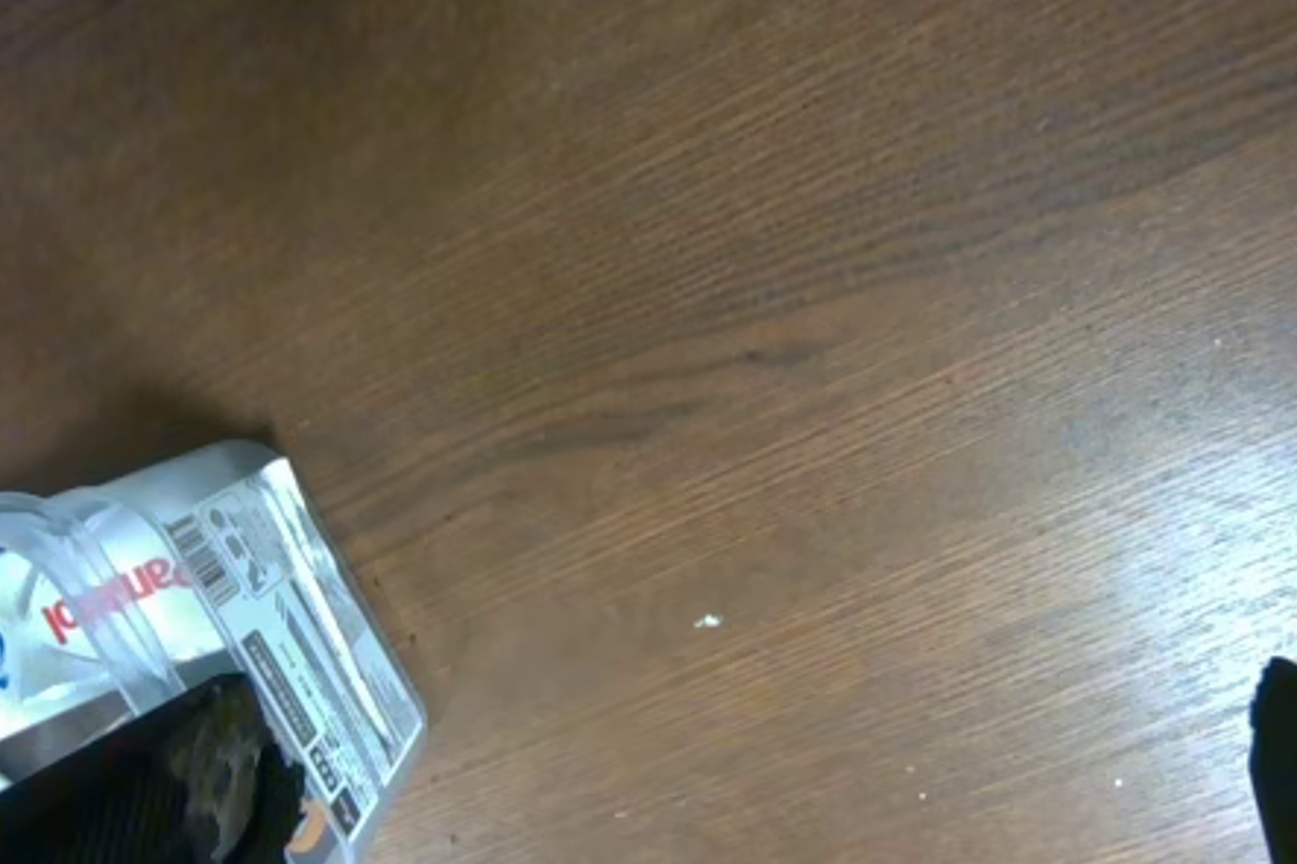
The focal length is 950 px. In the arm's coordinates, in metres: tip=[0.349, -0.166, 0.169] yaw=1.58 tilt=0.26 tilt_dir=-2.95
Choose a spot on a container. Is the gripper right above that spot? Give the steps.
Container: at (33, 616)
Going straight down, the gripper lands at: (756, 392)
Gap right in the image ~ -0.199 m
Gap up in the image ~ -0.060 m
Image right, in the arm's axes = (cos(yaw), sin(yaw)) = (cos(1.58), sin(1.58)) = (-0.009, 1.000)
Image up, in the arm's axes = (-sin(yaw), cos(yaw)) = (-1.000, -0.009)
Move = gap right * image right + gap up * image up = -0.199 * (-0.009, 1.000) + (-0.060) * (-1.000, -0.009) = (0.062, -0.198) m
Goal = tip + move = (0.349, -0.166) + (0.062, -0.198) = (0.411, -0.364) m
Distance to move = sqrt(0.062**2 + (-0.198)**2) = 0.207 m
Lined up (within 0.02 m)? 0.207 >= 0.02, so no
